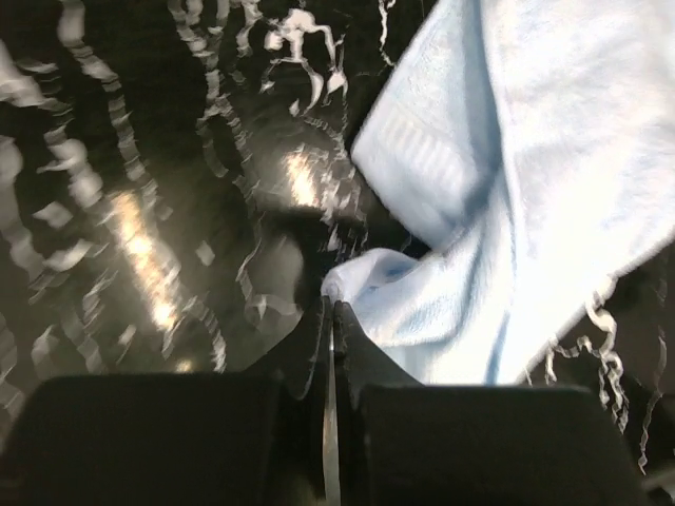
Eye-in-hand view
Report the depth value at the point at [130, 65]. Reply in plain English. Close to 0.177 m.
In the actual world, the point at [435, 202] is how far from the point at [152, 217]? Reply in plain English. I get 0.144 m.
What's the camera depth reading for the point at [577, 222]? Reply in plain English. That's 0.225 m.
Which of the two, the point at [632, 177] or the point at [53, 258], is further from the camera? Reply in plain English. The point at [632, 177] is further.
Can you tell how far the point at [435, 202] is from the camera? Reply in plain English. Somewhere near 0.220 m.
